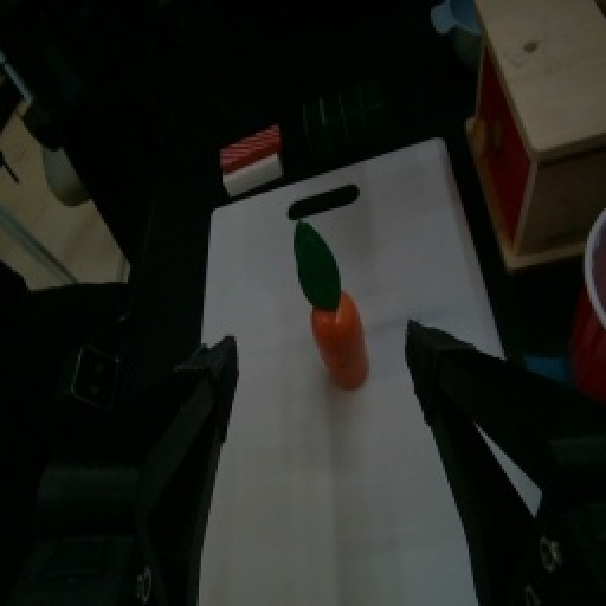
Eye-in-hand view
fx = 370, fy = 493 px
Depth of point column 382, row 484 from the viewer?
approximately 28.0 centimetres
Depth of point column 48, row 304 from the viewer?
approximately 63.5 centimetres
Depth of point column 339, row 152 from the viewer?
approximately 44.0 centimetres
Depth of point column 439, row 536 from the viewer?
approximately 25.6 centimetres
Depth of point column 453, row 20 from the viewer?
approximately 39.9 centimetres
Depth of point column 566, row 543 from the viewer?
approximately 6.9 centimetres
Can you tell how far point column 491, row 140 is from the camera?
approximately 33.6 centimetres
